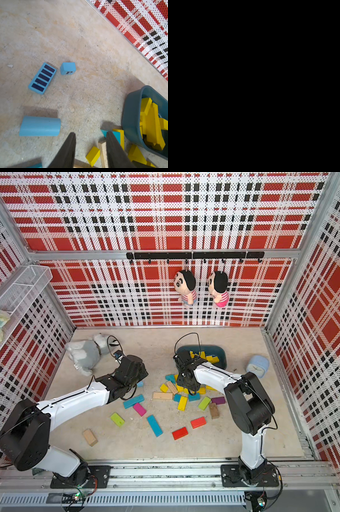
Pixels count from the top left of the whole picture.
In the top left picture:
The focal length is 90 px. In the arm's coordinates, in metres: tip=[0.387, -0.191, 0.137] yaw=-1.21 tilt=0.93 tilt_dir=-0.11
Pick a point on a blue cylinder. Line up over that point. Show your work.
Blue cylinder: pixel (40, 126)
Where the gripper would land: (59, 126)
Offset right in the image ≈ -0.038 m
Offset up in the image ≈ 0.005 m
Image right, in the arm's axes = (cos(yaw), sin(yaw)) = (cos(-1.21), sin(-1.21)) = (0.353, -0.936)
Image up, in the arm's axes = (-sin(yaw), cos(yaw)) = (0.936, 0.353)
Move = offset right × image right + offset up × image up = -0.038 × (0.353, -0.936) + 0.005 × (0.936, 0.353) = (-0.009, 0.037) m
New position = tip + move = (0.387, -0.191) + (-0.009, 0.037) = (0.378, -0.154) m
Length of the move = √((-0.009)² + 0.037²) = 0.038 m
Lined up before the move (within 0.02 m)? 0.038 ≥ 0.02, so no
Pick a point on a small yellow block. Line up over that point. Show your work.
Small yellow block: pixel (92, 155)
Where the gripper would land: (59, 126)
Offset right in the image ≈ 0.072 m
Offset up in the image ≈ -0.054 m
Image right, in the arm's axes = (cos(yaw), sin(yaw)) = (cos(-1.21), sin(-1.21)) = (0.353, -0.936)
Image up, in the arm's axes = (-sin(yaw), cos(yaw)) = (0.936, 0.353)
Move = offset right × image right + offset up × image up = 0.072 × (0.353, -0.936) + (-0.054) × (0.936, 0.353) = (-0.025, -0.086) m
New position = tip + move = (0.387, -0.191) + (-0.025, -0.086) = (0.362, -0.277) m
Length of the move = √((-0.025)² + (-0.086)²) = 0.090 m
Lined up before the move (within 0.02 m)? 0.090 ≥ 0.02, so no
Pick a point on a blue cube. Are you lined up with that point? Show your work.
Blue cube: pixel (68, 68)
Where the gripper would land: (59, 126)
Offset right in the image ≈ 0.001 m
Offset up in the image ≈ 0.113 m
Image right, in the arm's axes = (cos(yaw), sin(yaw)) = (cos(-1.21), sin(-1.21)) = (0.353, -0.936)
Image up, in the arm's axes = (-sin(yaw), cos(yaw)) = (0.936, 0.353)
Move = offset right × image right + offset up × image up = 0.001 × (0.353, -0.936) + 0.113 × (0.936, 0.353) = (0.106, 0.039) m
New position = tip + move = (0.387, -0.191) + (0.106, 0.039) = (0.493, -0.152) m
Length of the move = √(0.106² + 0.039²) = 0.113 m
Lined up (within 0.02 m)? 0.113 ≥ 0.02, so no
